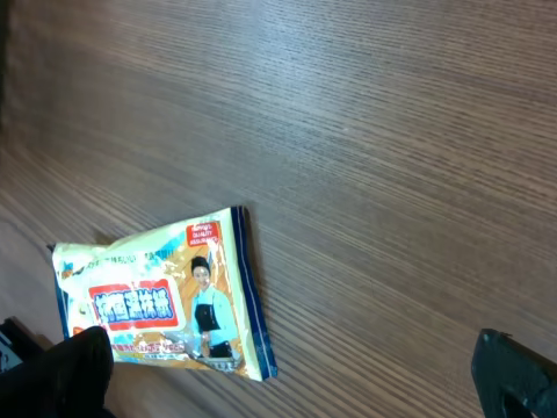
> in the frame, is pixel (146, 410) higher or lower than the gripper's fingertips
lower
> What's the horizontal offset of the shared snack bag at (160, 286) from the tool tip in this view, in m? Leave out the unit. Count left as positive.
+0.109
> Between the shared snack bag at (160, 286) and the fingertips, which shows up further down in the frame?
the fingertips
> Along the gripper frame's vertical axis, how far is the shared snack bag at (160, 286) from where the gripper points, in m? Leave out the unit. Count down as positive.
+0.115
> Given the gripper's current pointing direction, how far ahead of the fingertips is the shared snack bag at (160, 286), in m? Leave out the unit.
0.181
